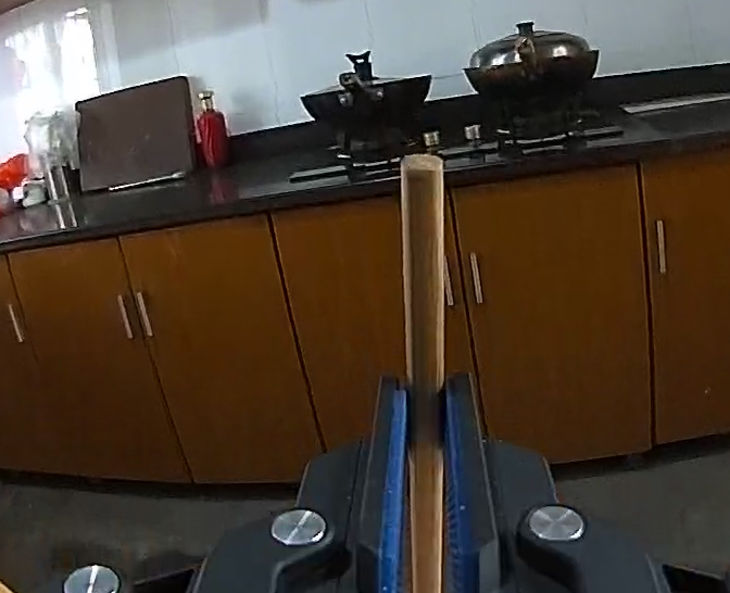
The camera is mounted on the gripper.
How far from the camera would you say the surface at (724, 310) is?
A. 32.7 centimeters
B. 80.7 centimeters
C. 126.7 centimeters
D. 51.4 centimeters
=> C.
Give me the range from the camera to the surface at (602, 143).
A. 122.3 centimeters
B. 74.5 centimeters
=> A.
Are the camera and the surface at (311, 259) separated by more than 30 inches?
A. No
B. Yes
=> B.
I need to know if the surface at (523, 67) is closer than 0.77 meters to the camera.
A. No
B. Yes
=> A.
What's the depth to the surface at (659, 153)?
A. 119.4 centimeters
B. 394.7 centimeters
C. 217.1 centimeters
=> A.
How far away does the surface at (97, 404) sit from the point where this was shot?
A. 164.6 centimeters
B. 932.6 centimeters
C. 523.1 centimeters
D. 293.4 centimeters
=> A.
